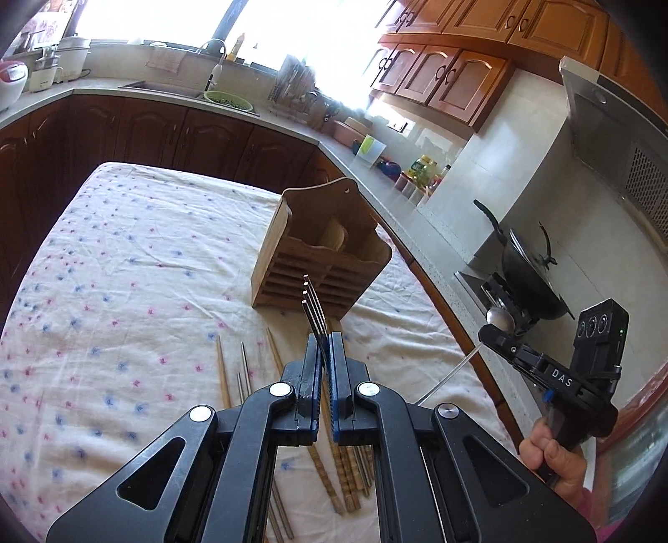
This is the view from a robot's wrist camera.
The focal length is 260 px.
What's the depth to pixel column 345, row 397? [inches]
Maybe 3.2 in.
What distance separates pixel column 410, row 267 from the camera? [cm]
Pixel column 410, row 267 sits about 71.4 cm away.
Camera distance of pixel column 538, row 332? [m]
0.668 m.
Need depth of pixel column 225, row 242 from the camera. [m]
Roughly 0.396 m from the viewpoint.
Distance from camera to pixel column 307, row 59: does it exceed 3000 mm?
No.
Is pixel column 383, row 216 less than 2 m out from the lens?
Yes.
